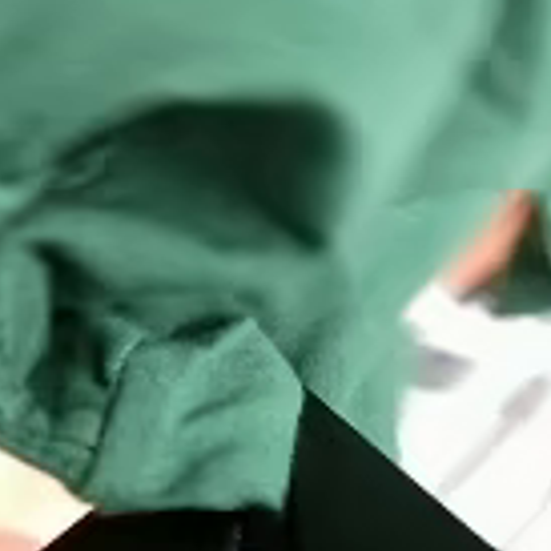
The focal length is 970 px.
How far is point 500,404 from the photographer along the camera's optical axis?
0.507 metres

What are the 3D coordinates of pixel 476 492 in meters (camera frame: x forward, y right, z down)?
(0.513, 0.106, 0.115)

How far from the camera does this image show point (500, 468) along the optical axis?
526 mm

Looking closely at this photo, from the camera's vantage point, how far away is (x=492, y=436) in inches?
20.52

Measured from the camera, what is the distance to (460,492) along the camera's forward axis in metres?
0.510

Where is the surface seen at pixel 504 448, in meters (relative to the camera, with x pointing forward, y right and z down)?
(0.531, 0.126, 0.095)

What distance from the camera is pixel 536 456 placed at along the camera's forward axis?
1.759 feet

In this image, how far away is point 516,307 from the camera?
1.517 ft

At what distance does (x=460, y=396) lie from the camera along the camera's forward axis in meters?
0.463

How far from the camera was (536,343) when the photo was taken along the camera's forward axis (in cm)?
50.9

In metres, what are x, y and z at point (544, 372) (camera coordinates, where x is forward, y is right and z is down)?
(0.538, 0.150, 0.054)

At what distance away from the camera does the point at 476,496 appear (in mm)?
512
